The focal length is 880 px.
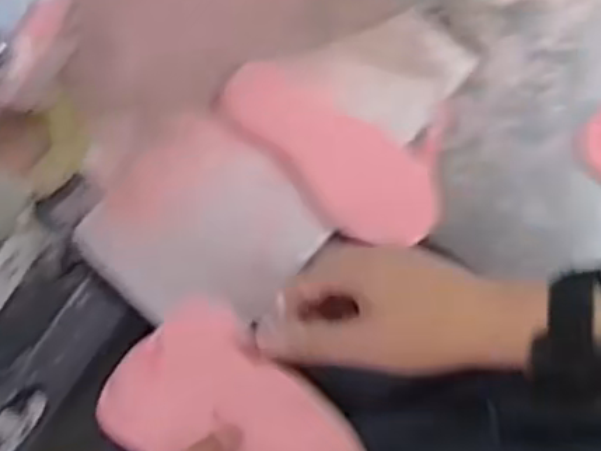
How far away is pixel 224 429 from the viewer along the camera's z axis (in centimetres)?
48.1

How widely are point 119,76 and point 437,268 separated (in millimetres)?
293

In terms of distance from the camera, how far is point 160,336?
50.0 cm

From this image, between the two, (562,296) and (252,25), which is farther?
(252,25)

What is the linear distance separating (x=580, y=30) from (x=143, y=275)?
14.00 inches

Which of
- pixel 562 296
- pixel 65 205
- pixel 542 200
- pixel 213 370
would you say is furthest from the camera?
pixel 65 205

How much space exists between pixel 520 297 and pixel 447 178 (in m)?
0.159

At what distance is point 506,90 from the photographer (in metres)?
0.611

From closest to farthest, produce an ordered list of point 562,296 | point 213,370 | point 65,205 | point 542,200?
1. point 562,296
2. point 213,370
3. point 542,200
4. point 65,205

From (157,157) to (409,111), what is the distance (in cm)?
18.8

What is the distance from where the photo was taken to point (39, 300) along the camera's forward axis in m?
0.676

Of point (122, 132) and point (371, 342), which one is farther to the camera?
point (122, 132)

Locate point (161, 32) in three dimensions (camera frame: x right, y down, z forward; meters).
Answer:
(-0.102, -0.141, 0.653)

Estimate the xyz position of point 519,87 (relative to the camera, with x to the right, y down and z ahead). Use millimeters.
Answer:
(151, -95, 614)

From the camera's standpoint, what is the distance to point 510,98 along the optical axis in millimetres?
612

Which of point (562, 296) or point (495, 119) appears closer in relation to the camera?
point (562, 296)

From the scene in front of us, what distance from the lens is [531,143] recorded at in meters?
0.607

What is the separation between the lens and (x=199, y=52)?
647 millimetres

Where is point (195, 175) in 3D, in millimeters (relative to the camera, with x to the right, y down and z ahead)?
(-78, -36, 651)

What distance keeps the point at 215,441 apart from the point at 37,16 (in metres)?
0.290

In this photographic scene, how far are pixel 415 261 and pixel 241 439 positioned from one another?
0.143m

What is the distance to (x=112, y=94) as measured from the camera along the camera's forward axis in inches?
25.88

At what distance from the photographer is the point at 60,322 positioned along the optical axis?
2.363 ft
